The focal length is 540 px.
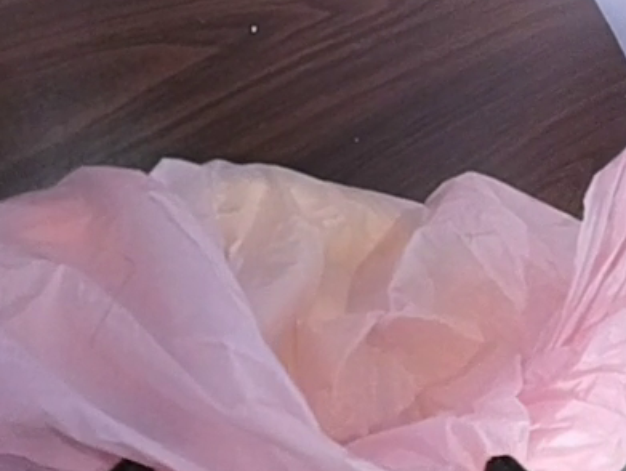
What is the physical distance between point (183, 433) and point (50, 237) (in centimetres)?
6.7

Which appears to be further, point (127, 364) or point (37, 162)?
point (37, 162)

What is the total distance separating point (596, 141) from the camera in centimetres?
42.9

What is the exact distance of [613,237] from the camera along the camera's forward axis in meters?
0.144

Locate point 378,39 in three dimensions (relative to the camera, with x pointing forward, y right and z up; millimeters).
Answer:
(317, 41, 121)

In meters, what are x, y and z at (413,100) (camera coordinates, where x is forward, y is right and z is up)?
(0.321, 0.062, 0.083)

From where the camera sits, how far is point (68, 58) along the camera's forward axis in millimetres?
220

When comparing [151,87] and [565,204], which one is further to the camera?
[565,204]

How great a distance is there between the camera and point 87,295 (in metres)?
0.107

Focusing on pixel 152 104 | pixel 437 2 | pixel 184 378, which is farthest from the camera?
pixel 437 2

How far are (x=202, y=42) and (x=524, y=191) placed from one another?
0.237 m

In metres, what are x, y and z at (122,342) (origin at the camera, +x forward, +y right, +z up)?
(0.103, -0.038, -0.022)

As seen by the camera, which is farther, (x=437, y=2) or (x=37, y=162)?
(x=437, y=2)

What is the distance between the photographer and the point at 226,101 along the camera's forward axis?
0.841 feet

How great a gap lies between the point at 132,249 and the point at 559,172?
355 mm

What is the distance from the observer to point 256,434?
95 millimetres

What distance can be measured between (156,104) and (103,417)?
0.176 meters

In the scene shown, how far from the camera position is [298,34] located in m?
0.287

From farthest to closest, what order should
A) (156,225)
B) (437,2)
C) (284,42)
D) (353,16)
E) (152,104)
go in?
(437,2)
(353,16)
(284,42)
(152,104)
(156,225)

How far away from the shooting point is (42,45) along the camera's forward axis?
0.703 ft

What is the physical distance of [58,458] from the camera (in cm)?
9.5

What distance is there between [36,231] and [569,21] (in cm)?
50.9
